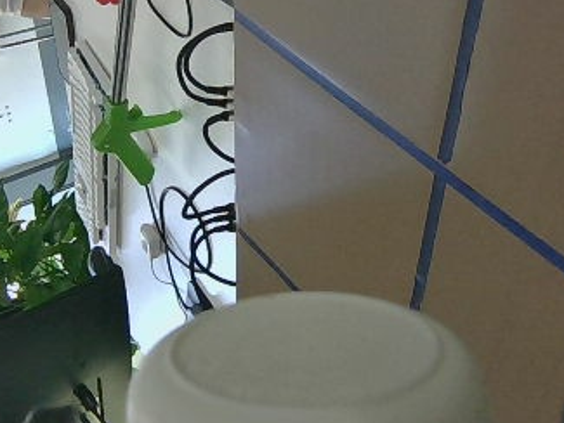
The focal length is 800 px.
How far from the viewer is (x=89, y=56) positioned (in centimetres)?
119.3

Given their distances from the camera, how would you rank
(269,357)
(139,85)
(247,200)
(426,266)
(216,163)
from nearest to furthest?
(269,357)
(426,266)
(247,200)
(216,163)
(139,85)

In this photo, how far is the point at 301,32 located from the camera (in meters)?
0.572

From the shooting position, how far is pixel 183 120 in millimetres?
1002

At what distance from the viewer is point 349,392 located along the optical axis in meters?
0.120

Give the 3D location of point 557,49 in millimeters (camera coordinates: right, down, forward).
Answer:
(135, -80, 392)

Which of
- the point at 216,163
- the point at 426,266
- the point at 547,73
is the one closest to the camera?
the point at 547,73

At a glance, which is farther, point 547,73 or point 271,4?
point 271,4

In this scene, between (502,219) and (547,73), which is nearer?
(547,73)

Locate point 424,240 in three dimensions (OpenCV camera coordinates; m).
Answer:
(0.096, 0.019, 0.550)

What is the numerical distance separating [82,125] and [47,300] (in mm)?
419

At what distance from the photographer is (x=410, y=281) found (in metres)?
0.585

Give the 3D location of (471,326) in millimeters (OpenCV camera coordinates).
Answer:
(125, 75, 545)

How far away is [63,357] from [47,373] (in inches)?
1.04

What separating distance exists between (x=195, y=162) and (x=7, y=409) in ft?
1.263

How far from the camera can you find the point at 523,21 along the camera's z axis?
403 millimetres

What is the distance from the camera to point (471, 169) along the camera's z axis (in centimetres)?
48.0

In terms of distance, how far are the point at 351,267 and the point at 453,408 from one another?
52.8 centimetres

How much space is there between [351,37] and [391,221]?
0.444 feet

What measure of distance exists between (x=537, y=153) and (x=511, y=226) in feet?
0.185

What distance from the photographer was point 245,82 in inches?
26.47

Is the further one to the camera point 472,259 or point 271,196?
point 271,196

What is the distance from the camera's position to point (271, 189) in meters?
0.714
